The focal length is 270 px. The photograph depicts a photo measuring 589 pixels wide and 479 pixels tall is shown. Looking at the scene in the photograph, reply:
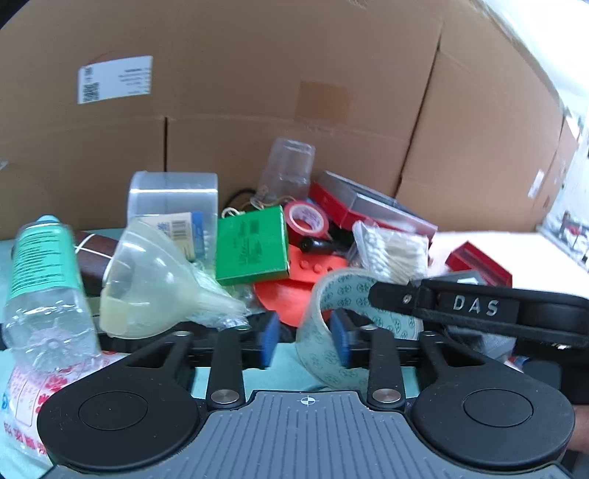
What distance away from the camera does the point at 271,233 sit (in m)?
0.225

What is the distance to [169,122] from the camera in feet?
0.763

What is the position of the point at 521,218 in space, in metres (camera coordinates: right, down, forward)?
(0.701, -0.105, 0.690)

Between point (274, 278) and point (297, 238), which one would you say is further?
point (297, 238)

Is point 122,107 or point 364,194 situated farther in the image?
point 364,194

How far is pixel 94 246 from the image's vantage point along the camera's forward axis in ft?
0.652

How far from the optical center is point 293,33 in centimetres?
22.2

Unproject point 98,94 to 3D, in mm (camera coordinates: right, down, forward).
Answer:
(-203, -152, 178)

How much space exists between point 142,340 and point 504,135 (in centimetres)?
67.9

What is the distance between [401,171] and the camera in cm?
39.9

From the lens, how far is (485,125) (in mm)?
403

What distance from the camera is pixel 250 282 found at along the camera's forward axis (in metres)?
0.224

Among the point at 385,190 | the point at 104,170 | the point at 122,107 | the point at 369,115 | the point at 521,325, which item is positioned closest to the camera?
the point at 521,325

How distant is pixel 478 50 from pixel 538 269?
18.12 inches

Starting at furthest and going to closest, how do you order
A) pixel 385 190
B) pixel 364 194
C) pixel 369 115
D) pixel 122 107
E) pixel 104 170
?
pixel 385 190
pixel 364 194
pixel 369 115
pixel 104 170
pixel 122 107

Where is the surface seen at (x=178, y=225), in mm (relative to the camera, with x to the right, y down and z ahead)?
(-107, -21, 214)

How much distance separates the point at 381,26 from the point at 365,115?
12.5cm

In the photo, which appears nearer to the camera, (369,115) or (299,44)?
(299,44)

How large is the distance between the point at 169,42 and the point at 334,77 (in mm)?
184

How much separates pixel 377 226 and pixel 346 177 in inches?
4.63

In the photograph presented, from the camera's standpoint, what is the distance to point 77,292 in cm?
10.3

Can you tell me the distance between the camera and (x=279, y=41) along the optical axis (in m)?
0.223
